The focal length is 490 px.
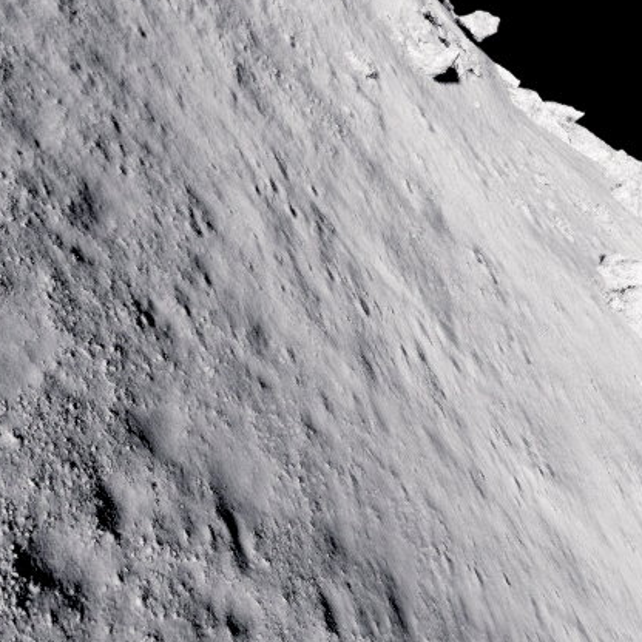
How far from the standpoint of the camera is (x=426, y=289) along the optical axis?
18.9 metres

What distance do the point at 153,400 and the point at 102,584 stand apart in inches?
100

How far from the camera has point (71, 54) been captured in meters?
10.1

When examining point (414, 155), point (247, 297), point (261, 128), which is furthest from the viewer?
point (414, 155)

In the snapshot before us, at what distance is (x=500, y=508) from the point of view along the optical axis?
1481 cm

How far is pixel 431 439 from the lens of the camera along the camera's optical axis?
14.0 m

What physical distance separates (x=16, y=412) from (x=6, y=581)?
5.90 feet

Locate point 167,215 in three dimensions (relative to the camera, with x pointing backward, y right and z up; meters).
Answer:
(-10.02, -3.26, 2.25)

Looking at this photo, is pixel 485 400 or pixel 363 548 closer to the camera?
pixel 363 548

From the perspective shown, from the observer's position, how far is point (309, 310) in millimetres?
12648

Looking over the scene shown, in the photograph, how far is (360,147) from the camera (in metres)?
21.5

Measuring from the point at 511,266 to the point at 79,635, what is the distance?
24664 mm

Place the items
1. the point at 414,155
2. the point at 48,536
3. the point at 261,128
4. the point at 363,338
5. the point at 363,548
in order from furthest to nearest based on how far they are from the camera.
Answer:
1. the point at 414,155
2. the point at 261,128
3. the point at 363,338
4. the point at 363,548
5. the point at 48,536

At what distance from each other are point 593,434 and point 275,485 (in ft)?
57.9

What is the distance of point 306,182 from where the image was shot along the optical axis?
1654 cm

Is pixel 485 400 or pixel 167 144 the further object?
pixel 485 400

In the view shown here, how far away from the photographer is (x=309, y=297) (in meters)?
13.0

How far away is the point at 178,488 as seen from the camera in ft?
23.2

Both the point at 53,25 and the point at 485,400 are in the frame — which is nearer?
the point at 53,25

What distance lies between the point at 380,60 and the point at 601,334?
20.0m

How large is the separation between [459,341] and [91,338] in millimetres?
14122

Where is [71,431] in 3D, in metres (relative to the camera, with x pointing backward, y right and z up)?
(-6.19, -3.22, -1.40)

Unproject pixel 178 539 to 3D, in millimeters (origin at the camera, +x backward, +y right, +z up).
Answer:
(-6676, -1938, -2898)
